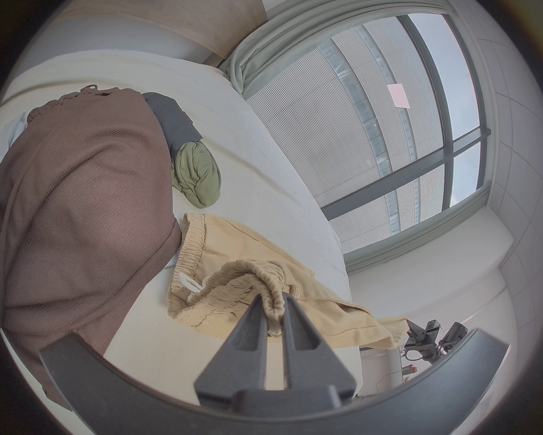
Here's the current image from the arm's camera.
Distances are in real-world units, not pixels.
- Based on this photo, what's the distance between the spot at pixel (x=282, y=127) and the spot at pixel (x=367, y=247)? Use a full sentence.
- In the real scene, the spot at pixel (x=282, y=127) and the spot at pixel (x=367, y=247) are separated by 167.1 centimetres, point to point.
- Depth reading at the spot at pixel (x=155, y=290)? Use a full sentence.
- The spot at pixel (x=155, y=290) lies at roughly 14.1 centimetres from the camera.
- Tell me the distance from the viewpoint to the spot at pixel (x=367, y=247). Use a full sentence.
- Looking through the camera, the spot at pixel (x=367, y=247) is about 162.9 centimetres away.
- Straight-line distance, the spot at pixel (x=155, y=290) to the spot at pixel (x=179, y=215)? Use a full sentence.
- The spot at pixel (x=155, y=290) and the spot at pixel (x=179, y=215) are 12.0 centimetres apart.
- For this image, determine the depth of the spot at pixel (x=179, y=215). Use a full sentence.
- Relative to the camera, the spot at pixel (x=179, y=215) sits at a depth of 21.4 centimetres.
